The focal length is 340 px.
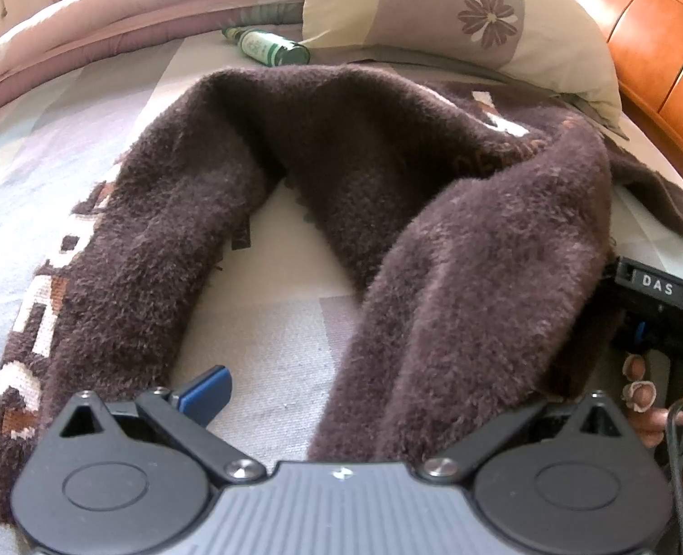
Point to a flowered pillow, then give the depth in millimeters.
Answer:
(481, 25), 381 millimeters

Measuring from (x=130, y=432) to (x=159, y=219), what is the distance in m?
0.144

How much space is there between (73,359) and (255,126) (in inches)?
7.85

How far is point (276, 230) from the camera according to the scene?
0.788ft

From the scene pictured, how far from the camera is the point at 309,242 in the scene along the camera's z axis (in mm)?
237

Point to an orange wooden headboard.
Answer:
(653,60)

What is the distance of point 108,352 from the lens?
0.153 meters

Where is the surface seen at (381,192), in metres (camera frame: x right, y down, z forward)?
(0.027, -0.057, 0.223)

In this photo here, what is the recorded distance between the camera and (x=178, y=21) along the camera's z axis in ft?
1.490

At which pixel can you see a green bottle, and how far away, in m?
(273, 47), 0.372 m

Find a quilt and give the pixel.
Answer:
(96, 33)

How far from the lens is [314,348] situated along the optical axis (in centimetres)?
19.6

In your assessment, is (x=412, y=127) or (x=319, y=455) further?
(x=412, y=127)

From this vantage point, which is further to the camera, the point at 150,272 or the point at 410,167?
the point at 410,167

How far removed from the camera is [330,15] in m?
0.371

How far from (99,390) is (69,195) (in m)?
0.217

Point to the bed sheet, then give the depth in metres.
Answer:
(278,328), 0.200 metres

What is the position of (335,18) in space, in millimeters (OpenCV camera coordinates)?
(-9, -362, 372)

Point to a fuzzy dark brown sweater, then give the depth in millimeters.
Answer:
[345,134], 228 millimeters

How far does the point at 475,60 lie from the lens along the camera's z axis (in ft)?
1.420

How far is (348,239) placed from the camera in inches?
8.86

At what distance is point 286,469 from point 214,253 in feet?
0.539
